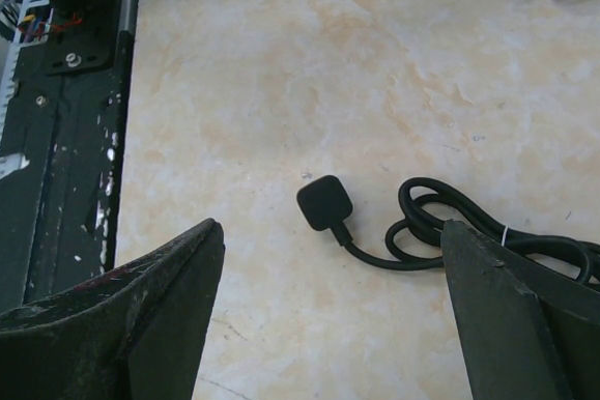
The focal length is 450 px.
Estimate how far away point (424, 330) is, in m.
0.32
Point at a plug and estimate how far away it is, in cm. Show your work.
Location: (323, 199)
Opposite edges: (312, 181), (349, 243)
Size in pixels = sqrt((349 - 312)**2 + (243 - 181)**2) = 72 px
Physical size ~ 5.3 cm
Distance from the camera = focal length * physical size / size in pixels = 450 * 5.3 / 72 = 33.1 cm
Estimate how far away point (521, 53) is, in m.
0.40
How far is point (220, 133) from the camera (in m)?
0.40
